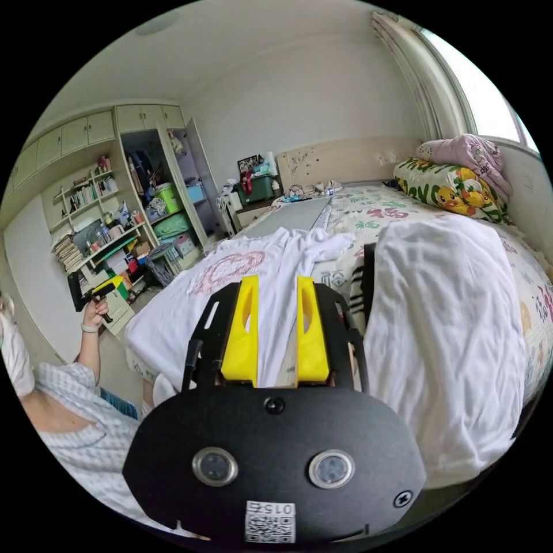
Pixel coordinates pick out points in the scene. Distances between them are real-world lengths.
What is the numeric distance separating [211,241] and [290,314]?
2864mm

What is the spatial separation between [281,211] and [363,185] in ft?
4.468

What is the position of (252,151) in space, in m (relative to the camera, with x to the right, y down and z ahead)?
(-0.380, -1.959, 2.016)

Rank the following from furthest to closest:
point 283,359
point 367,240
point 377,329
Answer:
1. point 367,240
2. point 283,359
3. point 377,329

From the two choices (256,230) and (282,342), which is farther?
(256,230)

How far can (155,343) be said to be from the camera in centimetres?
36.8

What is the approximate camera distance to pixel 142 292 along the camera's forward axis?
6.811 feet

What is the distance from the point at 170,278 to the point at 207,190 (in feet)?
5.678

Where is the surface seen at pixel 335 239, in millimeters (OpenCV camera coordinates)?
(215, -154, 570)

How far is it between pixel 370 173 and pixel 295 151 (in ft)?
3.569

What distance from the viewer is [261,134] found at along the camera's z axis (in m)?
1.828

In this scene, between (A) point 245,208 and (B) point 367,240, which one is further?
(A) point 245,208

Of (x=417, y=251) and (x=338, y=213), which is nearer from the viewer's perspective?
(x=417, y=251)

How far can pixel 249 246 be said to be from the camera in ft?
2.536

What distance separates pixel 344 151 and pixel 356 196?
1.080 metres

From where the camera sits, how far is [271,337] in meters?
0.323

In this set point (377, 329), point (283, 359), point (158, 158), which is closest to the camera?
point (377, 329)

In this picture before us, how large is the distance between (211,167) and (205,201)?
2.185 feet

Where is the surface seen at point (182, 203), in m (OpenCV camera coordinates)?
(-1.523, -1.256, 2.209)

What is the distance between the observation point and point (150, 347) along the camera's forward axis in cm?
36.0

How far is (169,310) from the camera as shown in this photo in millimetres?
500

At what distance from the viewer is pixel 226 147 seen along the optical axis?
6.700 feet

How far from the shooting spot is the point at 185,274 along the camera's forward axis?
2.427 feet
